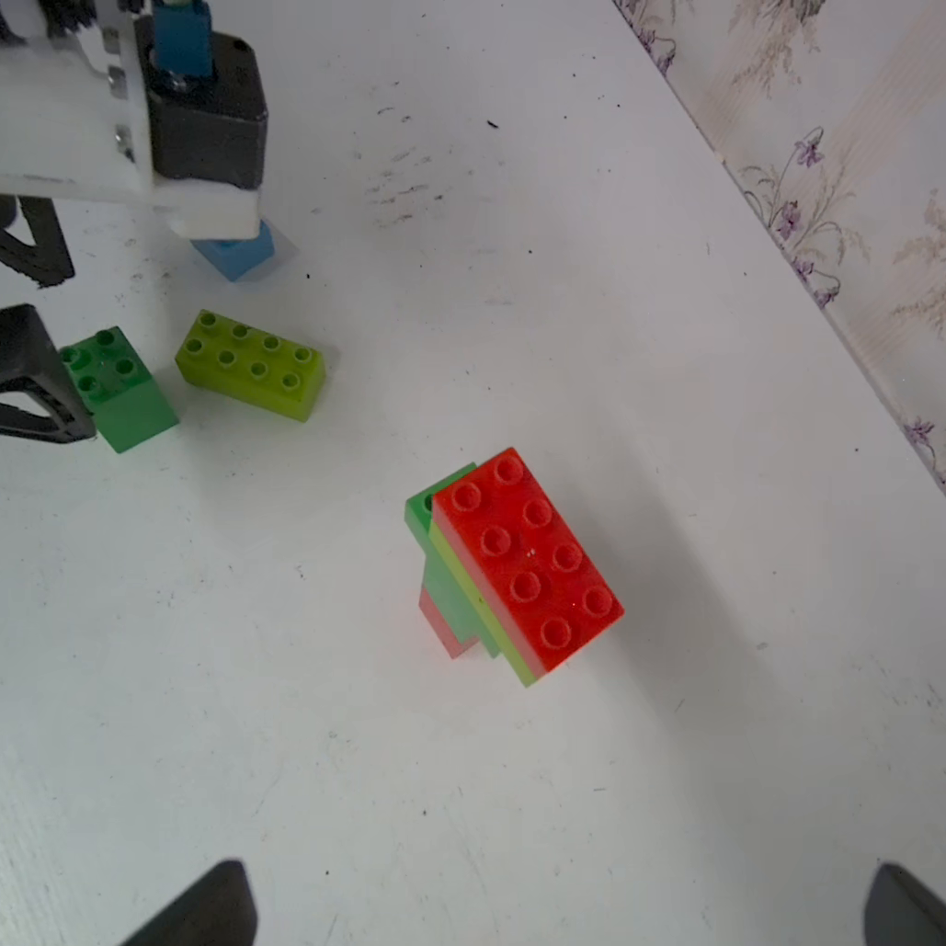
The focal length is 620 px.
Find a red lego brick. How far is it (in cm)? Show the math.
Location: (552, 603)
Endpoints: (466, 475), (582, 646)
Size in the image = √((582 - 466)² + (646 - 475)²) = 207 px
True size ≈ 6.3 cm
Depth = focal length · true size / size in the image = 620 · 6.3 / 207 = 18.9 cm
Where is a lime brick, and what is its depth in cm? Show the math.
Location: (234, 358)
Endpoints: (183, 341), (319, 390)
Size in the image = √((319 - 183)² + (390 - 341)²) = 145 px
True size ≈ 7.1 cm
Depth = focal length · true size / size in the image = 620 · 7.1 / 145 = 30.4 cm
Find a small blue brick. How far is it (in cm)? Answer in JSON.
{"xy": [234, 258], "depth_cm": 34.4}
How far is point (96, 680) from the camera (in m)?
0.275
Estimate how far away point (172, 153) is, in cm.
18.2
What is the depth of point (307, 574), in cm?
31.1
